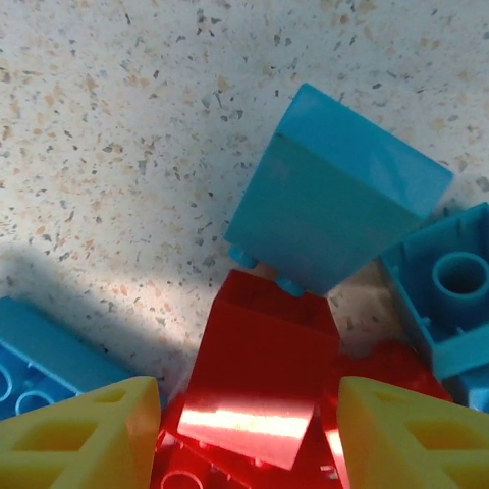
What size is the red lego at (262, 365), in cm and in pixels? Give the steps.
Actual span: about 4.2 cm
Edges: (235, 452), (286, 294)
Span in pixels = sqrt((286 - 235)^2 + (452 - 294)^2) = 166 px
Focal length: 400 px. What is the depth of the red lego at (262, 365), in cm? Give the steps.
Depth = focal length * actual span / span in pixels = 400 * 4.2 / 166 = 10.1 cm
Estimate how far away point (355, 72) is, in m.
0.11
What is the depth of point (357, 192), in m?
0.07
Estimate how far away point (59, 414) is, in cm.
7.2
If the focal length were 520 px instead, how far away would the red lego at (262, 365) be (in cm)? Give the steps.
Depth = focal length * actual span / span in pixels = 520 * 4.2 / 166 = 13.2 cm
